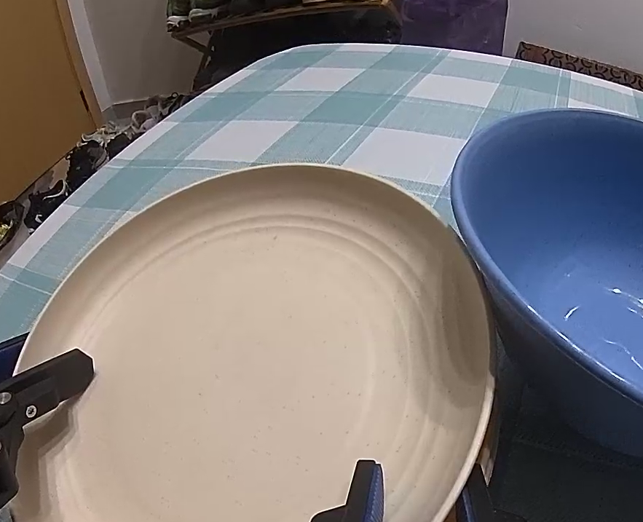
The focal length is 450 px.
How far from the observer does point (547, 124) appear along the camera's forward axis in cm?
17.4

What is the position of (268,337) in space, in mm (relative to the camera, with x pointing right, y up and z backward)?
(-21, -29, -173)

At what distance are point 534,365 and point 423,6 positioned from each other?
885mm

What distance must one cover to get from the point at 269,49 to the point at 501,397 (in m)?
1.262

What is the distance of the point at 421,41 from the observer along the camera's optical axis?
853 mm

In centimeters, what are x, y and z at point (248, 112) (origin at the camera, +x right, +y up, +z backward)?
(-7.8, 15.2, -43.5)

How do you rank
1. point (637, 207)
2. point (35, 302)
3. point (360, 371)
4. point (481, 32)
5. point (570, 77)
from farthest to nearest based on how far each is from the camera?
1. point (481, 32)
2. point (570, 77)
3. point (35, 302)
4. point (637, 207)
5. point (360, 371)

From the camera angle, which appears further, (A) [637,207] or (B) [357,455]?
(A) [637,207]

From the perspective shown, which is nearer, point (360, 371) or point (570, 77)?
point (360, 371)

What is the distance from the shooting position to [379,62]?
502 millimetres

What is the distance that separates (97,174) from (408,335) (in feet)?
1.259

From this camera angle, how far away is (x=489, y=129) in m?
0.164

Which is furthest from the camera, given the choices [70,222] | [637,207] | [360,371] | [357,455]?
[70,222]

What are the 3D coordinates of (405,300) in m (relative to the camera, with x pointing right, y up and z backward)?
(0.031, -0.014, -0.163)

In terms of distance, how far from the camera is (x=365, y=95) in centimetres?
42.5

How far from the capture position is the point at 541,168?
0.178m

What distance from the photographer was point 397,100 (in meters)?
0.407

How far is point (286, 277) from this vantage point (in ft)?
0.622

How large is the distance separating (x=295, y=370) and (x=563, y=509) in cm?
11.4

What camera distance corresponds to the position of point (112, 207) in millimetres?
347

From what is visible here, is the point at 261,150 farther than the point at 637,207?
Yes

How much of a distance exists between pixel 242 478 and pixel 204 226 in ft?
0.400

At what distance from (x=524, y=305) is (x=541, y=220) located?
4.23 inches
